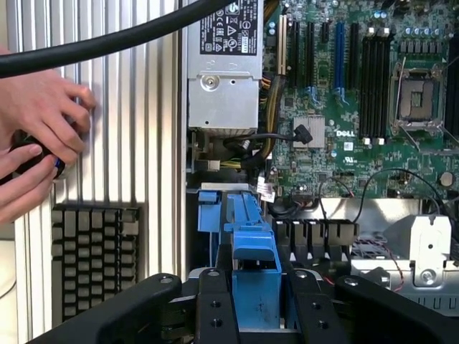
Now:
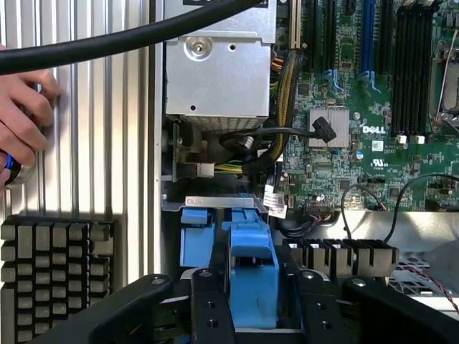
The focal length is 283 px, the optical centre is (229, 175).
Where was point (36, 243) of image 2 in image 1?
[79, 224]
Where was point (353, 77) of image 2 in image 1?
[328, 92]
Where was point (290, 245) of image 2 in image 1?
[277, 222]
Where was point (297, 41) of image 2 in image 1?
[283, 65]
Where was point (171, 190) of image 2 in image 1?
[190, 179]
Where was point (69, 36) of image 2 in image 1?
[102, 60]
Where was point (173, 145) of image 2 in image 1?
[191, 147]
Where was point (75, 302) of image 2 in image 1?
[110, 271]
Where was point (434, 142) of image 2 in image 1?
[393, 143]
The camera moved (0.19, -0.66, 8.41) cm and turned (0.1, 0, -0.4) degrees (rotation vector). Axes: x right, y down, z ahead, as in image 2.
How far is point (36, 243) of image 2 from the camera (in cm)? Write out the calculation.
Match in image 1: (79, 224)
Lens distortion: small
With the camera's turn undone = (79, 224) rotated by (-0.1, 0, 0.4) degrees = (79, 223)
Shift in x = 79 - 36 = 43 px
Pixels from centre = 79 - 229 = -150 px
Depth = (focal length * move right - pixels from centre * move ahead) / shift = (283 * 0.19 - (-150) * 8.41) / 43 = (53.77 - (-1261.5)) / 43 = 1315.27 / 43 = 30.6 cm
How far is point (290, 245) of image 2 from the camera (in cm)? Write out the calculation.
Match in image 1: (277, 222)
Lens distortion: small
With the camera's turn undone = (277, 222) rotated by (-0.1, 0, 0.4) degrees = (277, 223)
Shift in y = 223 - 245 = -22 px
Pixels from centre = 223 - 175 = 48 px
Depth = (focal length * move down - pixels from centre * move ahead) / shift = (283 * (-0.66) - 48 * 8.41) / (-22) = (-186.78 - 403.68) / (-22) = -590.46 / (-22) = 26.8 cm
